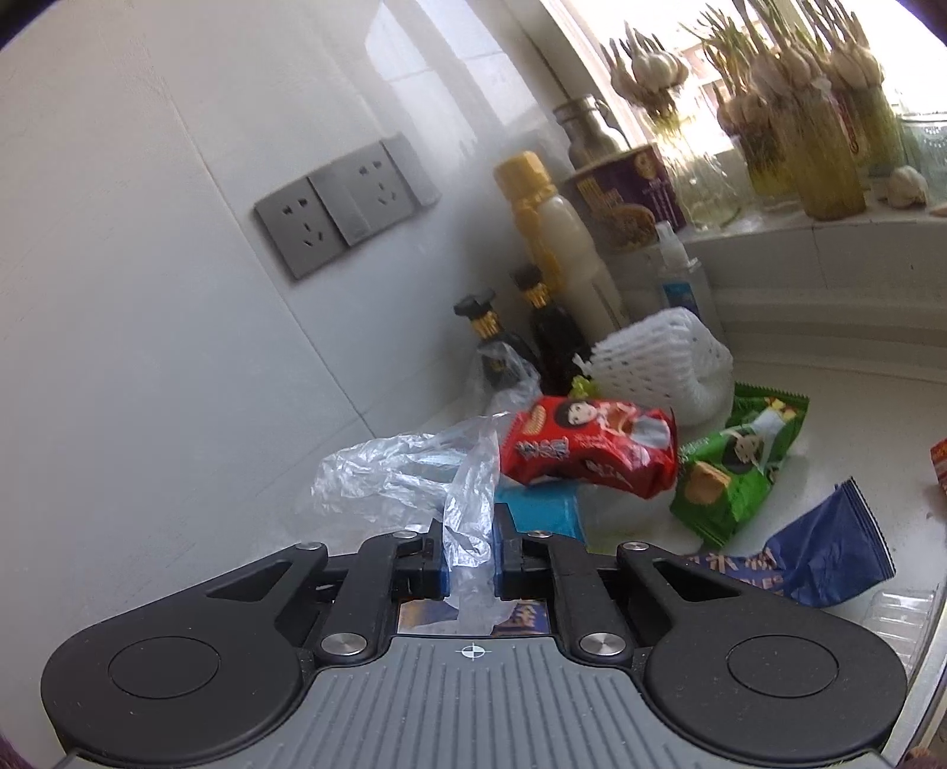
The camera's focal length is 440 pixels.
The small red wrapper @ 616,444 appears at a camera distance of 232 mm.
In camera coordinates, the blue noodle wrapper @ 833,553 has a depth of 143 mm.
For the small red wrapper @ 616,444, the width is 47 mm.
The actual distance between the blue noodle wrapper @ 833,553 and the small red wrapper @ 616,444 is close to 132 mm.
